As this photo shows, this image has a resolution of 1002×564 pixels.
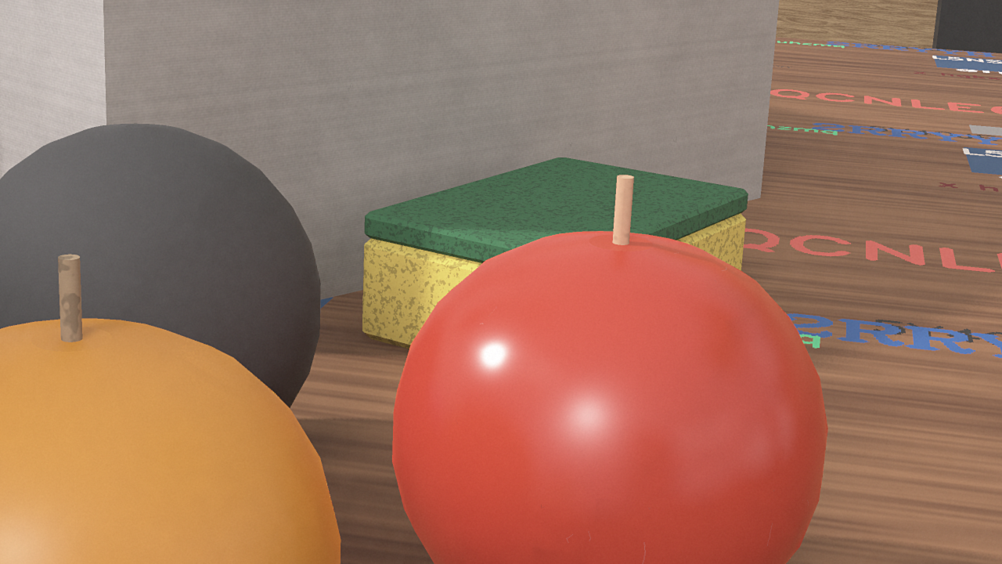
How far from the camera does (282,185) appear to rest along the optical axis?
38.9cm

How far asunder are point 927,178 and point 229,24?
317mm

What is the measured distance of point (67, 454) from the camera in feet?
0.553

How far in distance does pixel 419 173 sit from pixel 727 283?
0.204 m

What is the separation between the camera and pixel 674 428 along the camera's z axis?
0.210 metres

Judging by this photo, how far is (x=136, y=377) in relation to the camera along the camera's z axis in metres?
0.179

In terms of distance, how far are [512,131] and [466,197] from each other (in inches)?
2.43

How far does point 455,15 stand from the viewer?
16.47 inches

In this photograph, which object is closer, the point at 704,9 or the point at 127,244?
the point at 127,244

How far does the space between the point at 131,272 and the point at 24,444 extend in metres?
0.088

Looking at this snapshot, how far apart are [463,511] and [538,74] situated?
246 millimetres

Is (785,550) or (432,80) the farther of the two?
(432,80)

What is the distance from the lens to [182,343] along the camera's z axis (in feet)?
0.630

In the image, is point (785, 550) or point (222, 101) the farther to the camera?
point (222, 101)

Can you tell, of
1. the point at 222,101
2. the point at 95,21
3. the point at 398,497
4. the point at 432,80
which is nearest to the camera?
the point at 398,497

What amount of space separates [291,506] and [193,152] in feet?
0.346

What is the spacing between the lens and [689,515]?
0.695 ft

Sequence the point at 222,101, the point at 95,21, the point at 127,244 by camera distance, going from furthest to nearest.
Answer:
the point at 222,101 → the point at 95,21 → the point at 127,244

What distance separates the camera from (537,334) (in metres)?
0.217

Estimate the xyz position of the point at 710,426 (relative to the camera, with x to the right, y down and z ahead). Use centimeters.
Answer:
(2.8, 2.0, 21.2)

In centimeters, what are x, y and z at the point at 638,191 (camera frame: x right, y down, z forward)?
(3.6, -2.3, 40.4)

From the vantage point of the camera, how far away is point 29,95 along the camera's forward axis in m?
0.370

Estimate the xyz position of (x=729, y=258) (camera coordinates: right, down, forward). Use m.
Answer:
(0.060, -0.006, 0.408)
